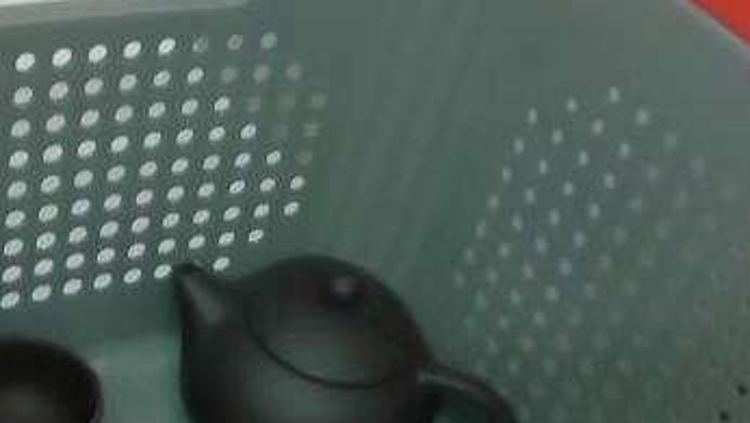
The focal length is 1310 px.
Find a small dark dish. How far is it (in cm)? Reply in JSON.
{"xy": [20, 404], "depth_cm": 38.9}
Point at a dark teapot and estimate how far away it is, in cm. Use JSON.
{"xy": [315, 385], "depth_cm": 37.7}
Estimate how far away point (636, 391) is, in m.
0.363
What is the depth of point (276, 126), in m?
0.393
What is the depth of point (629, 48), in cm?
33.4
